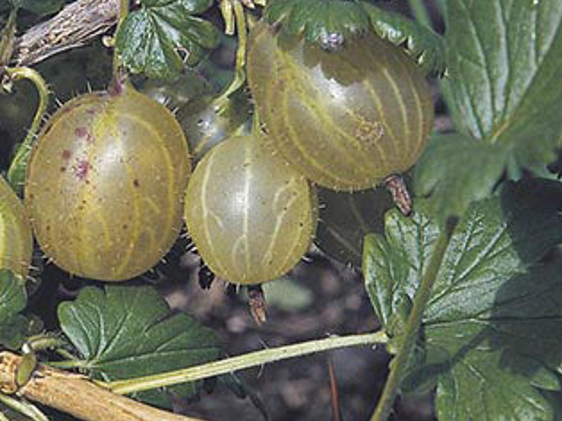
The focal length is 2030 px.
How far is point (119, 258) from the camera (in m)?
0.227
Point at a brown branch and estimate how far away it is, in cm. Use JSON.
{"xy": [102, 2], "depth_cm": 23.0}
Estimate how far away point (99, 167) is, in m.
0.220
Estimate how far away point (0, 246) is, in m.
0.226
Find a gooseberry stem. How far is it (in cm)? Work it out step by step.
Pixel: (242, 360)
Endpoints: (110, 389), (385, 332)
Size in the image = √((385 − 110)² + (389 − 332)²) = 281 px
Actual size ≈ 3.0 cm
Distance = focal length × actual size ÷ size in the image = 2030 × 3.0 ÷ 281 = 21.7 cm
